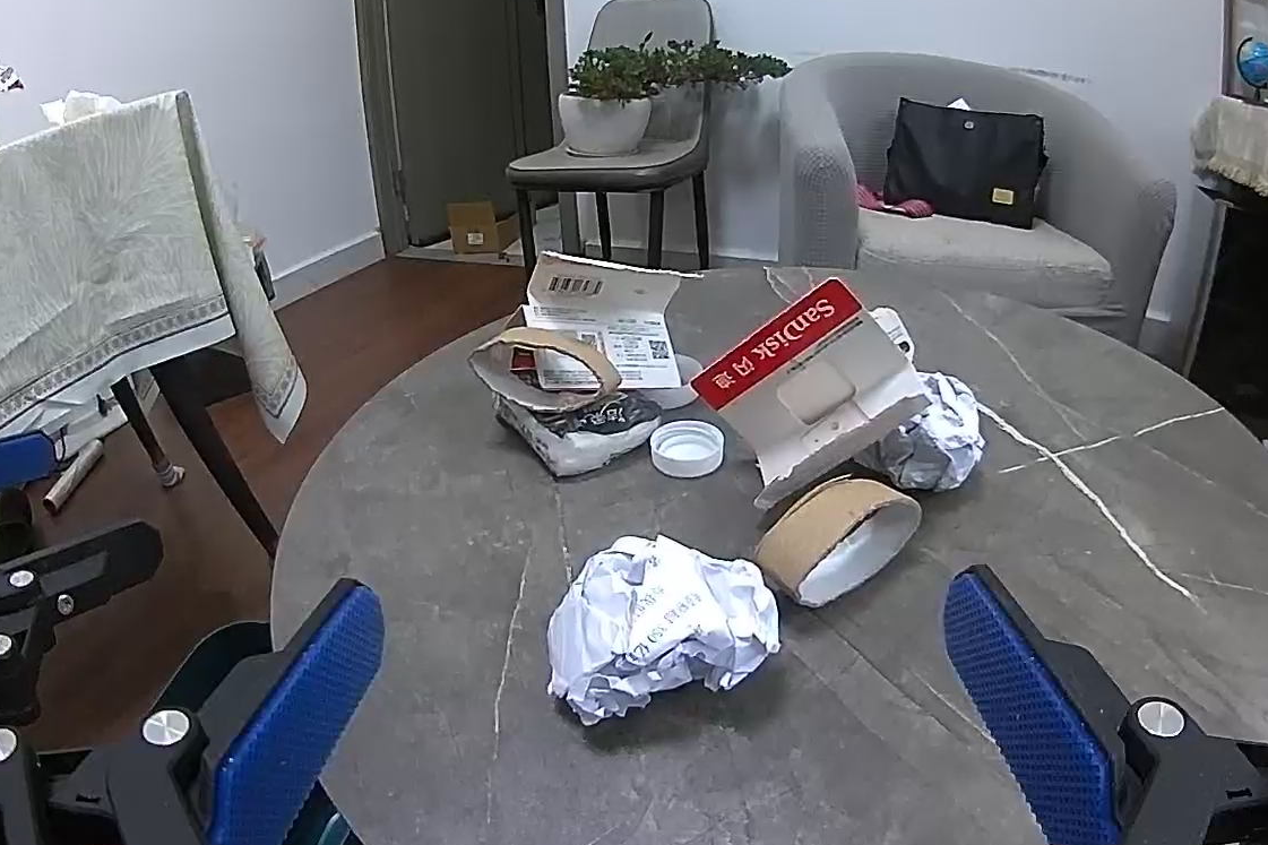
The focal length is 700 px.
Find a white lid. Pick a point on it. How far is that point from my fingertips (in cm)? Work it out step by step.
Where the fingertips would meet: pixel (667, 567), depth ~ 12.9 cm
White lid: pixel (686, 448), depth ~ 29.7 cm
Forward = object depth - fingertip depth = 29.7 - 12.9 = 16.8 cm
Right of the fingertips ~ 0.9 cm
Down from the fingertips ~ -0.5 cm
Straight-line distance = sqrt(forward**2 + right**2 + down**2) = sqrt(16.8**2 + 0.9**2 + (-0.5)**2) = 16.8 cm
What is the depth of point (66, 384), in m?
0.513
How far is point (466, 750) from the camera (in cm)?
16.9
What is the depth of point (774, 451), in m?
0.283
